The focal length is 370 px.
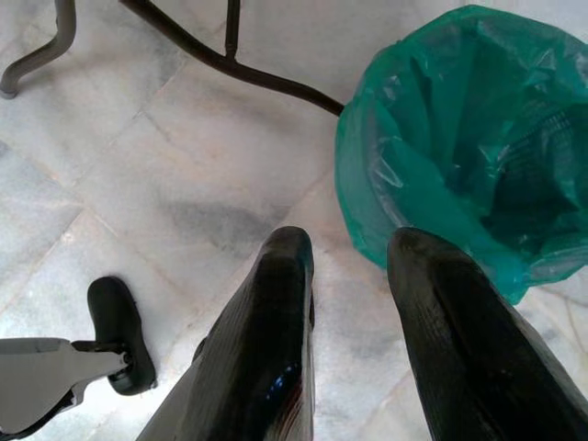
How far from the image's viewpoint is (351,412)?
1.971ft

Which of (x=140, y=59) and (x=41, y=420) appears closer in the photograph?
(x=41, y=420)

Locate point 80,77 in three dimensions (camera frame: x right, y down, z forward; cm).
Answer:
(-40.0, -25.6, 67.5)

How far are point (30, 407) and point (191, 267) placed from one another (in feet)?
0.967

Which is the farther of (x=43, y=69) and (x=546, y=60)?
(x=43, y=69)

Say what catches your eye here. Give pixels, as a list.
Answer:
- green-bagged bin (459, 138)

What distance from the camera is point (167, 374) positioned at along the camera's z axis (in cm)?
60.4

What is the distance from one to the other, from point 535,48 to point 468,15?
3.03 inches

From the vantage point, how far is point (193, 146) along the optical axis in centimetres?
65.3

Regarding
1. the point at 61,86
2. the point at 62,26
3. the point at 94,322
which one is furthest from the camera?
the point at 61,86

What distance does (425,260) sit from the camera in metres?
0.075

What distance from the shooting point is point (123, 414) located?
1.965ft

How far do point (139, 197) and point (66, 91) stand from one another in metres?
0.248

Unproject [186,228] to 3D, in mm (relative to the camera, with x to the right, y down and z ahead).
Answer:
(-190, 20, 633)

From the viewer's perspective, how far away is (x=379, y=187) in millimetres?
362

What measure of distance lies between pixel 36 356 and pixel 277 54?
580 millimetres

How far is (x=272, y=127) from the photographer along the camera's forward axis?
0.655m

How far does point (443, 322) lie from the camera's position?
2.49 inches
